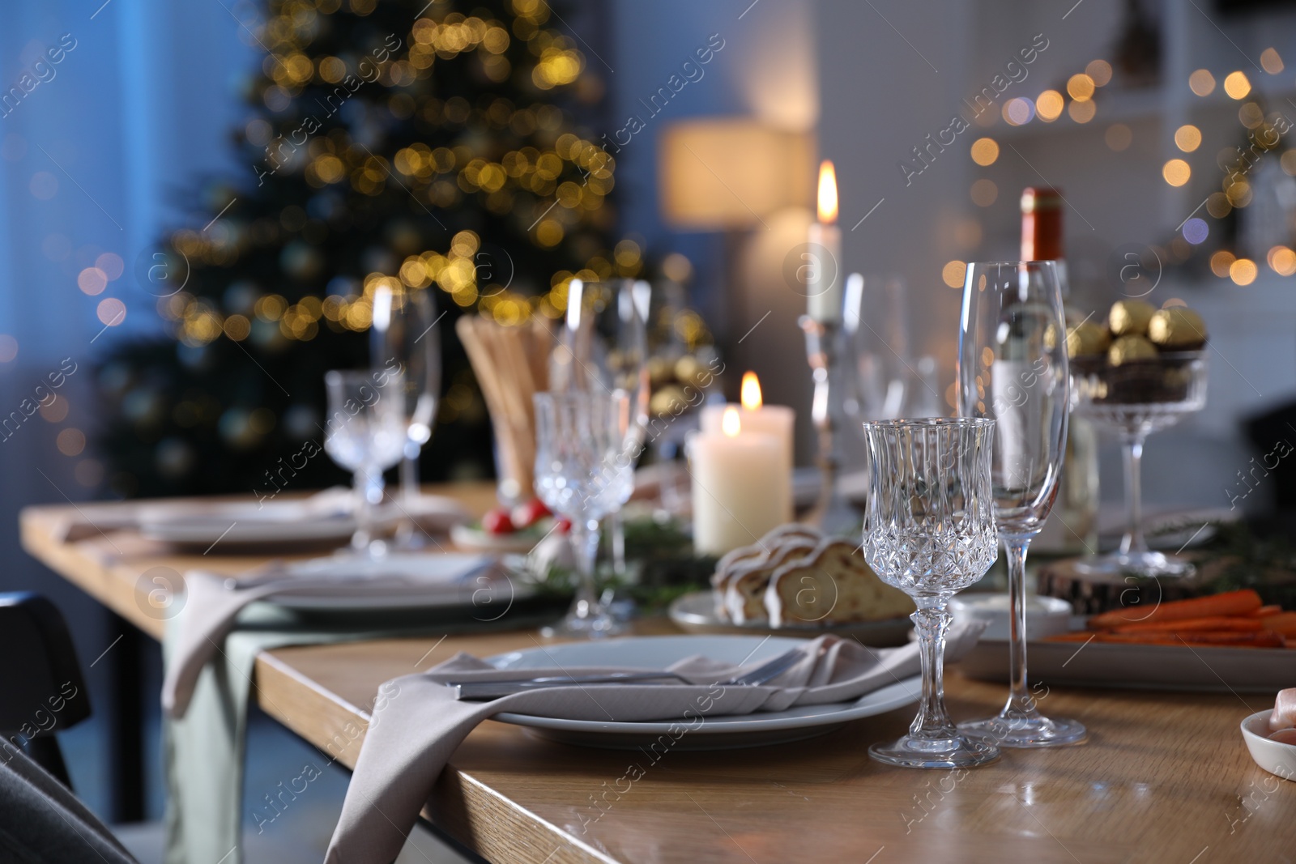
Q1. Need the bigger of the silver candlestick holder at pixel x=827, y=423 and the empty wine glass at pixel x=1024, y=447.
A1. empty wine glass

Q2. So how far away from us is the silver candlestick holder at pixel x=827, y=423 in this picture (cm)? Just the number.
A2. 165.9

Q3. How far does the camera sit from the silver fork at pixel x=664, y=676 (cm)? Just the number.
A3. 105.5

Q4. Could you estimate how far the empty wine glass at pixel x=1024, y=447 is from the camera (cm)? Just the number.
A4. 104.4

